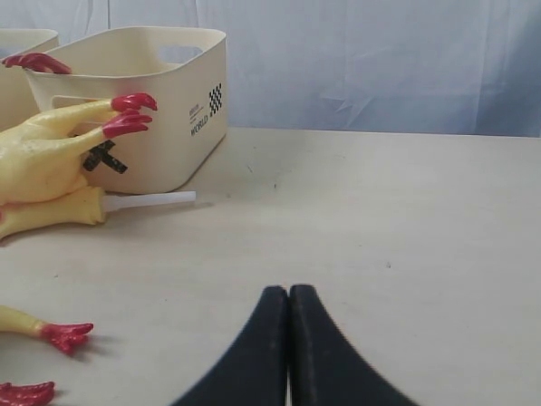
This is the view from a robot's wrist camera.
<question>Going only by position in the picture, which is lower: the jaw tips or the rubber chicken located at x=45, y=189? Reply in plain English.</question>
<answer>The jaw tips are lower in the picture.</answer>
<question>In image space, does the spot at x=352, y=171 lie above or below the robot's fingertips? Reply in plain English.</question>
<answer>The spot at x=352, y=171 appears above the robot's fingertips in the 2D image.</answer>
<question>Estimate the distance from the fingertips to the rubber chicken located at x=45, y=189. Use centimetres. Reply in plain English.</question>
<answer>The gap between the jaw tips and the rubber chicken located at x=45, y=189 is about 39.7 centimetres.</answer>
